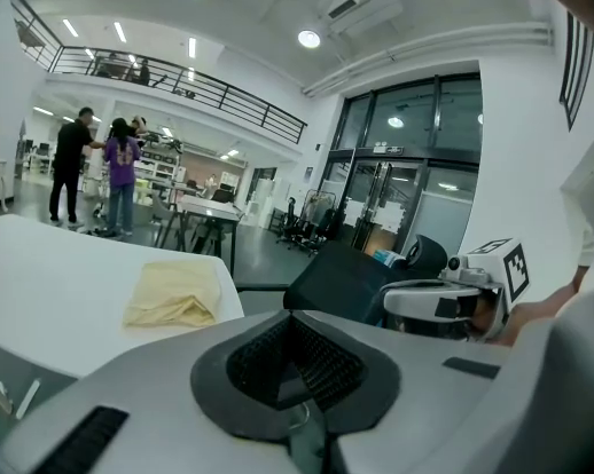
Input: Tell me the distance between point <170, 294> and point <270, 131>. Answer in m. Answer in JSON.
Output: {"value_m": 5.18}
Input: In this picture, how far from the camera is the pants at pixel <179, 291>? Answer in m. Answer in JSON.
Output: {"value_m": 0.38}
Input: Compute the depth difference, point <270, 131> minus point <219, 197>. Answer in m. Answer in JSON.
Output: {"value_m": 0.91}
Input: Point <406, 303> is how far from the camera? Answer in m. Answer in JSON.
Output: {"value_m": 0.15}
